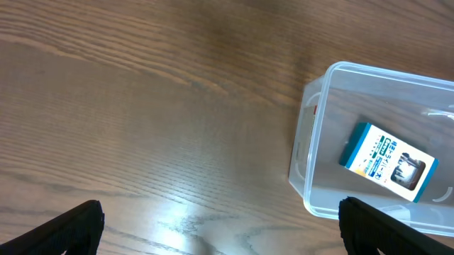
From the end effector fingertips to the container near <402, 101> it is 16 in.
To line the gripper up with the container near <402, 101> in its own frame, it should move 11 in to the right and 2 in down.
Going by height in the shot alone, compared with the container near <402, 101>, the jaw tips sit lower.
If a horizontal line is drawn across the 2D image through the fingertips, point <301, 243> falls below it.
